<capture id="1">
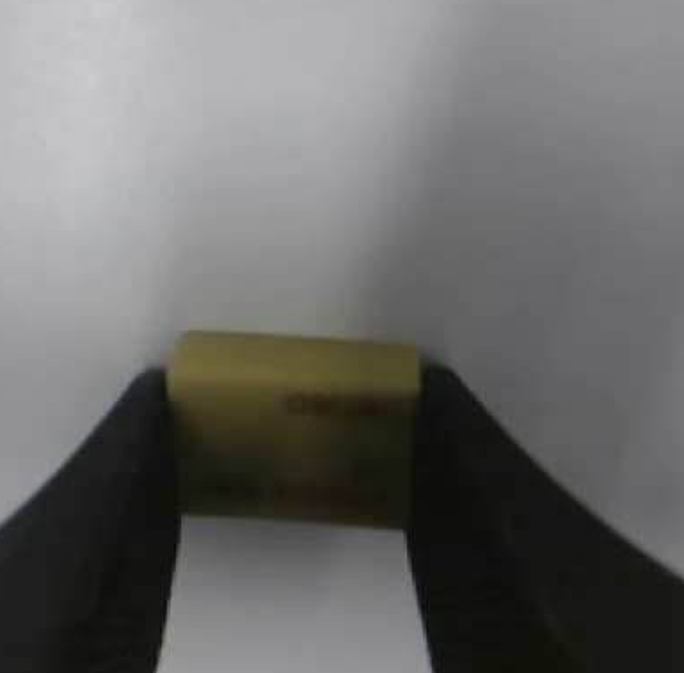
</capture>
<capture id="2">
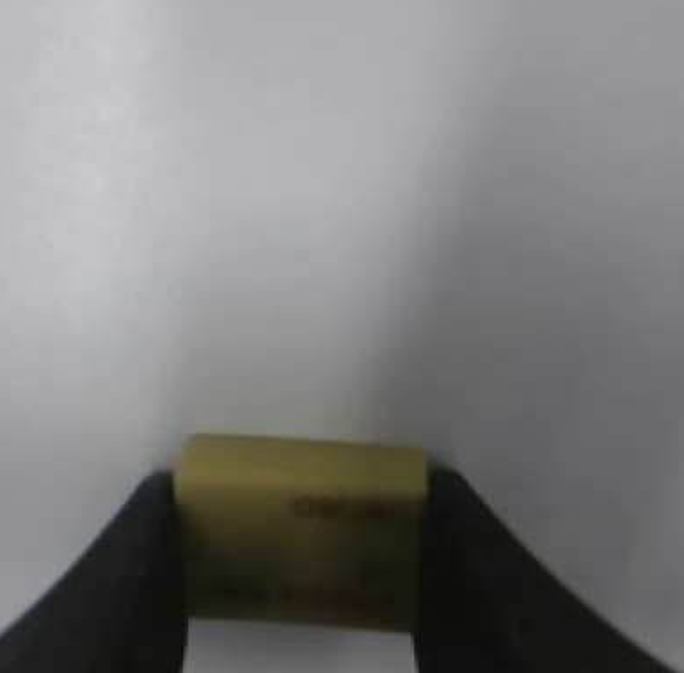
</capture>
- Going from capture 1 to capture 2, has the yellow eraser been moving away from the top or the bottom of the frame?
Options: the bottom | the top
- the top
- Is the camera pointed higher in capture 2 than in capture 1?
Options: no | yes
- yes
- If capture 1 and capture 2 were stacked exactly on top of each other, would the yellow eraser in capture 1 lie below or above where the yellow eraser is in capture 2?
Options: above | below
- above
